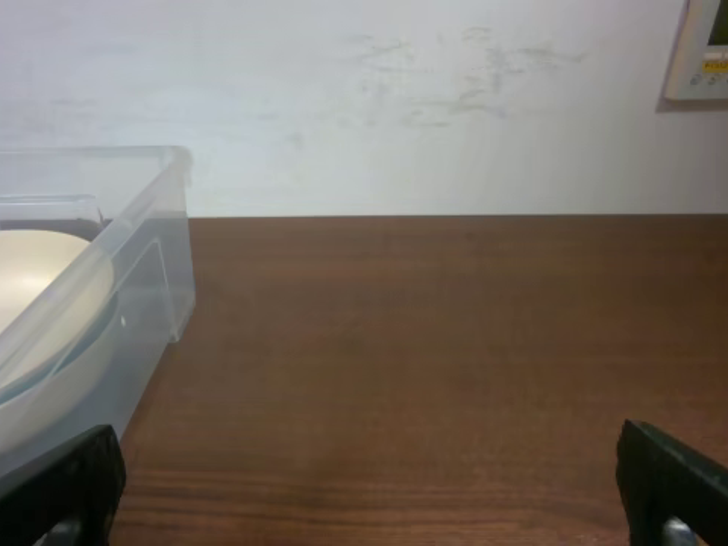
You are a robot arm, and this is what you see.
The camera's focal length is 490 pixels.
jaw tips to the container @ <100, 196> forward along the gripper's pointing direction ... 13 inches.
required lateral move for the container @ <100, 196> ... Left.
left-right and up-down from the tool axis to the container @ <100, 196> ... 9 inches left; 2 inches down.
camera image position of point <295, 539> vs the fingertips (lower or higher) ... Lower.
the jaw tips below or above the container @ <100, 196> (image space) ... Below.
